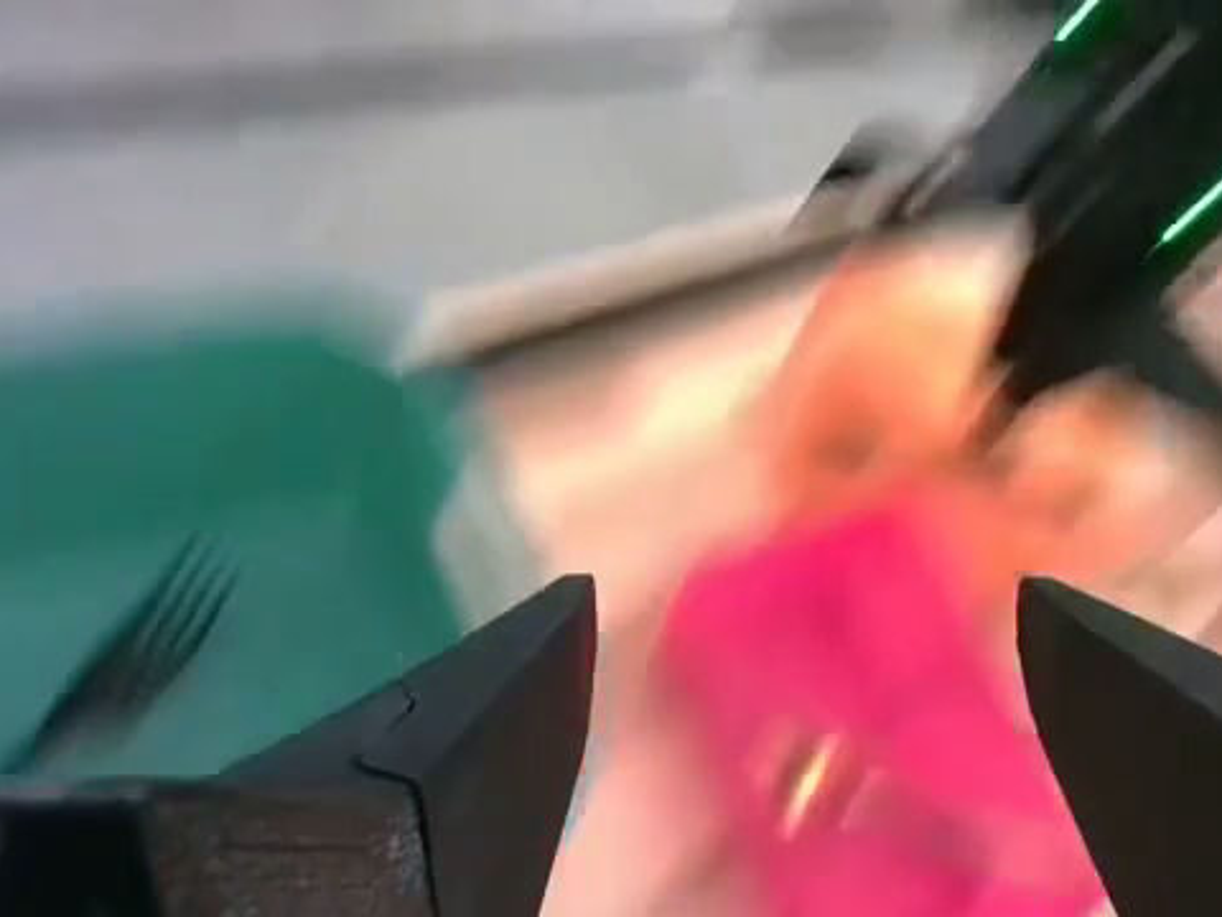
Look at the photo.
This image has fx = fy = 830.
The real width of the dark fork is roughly 0.027 m.
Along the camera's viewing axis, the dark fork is 0.281 m out.
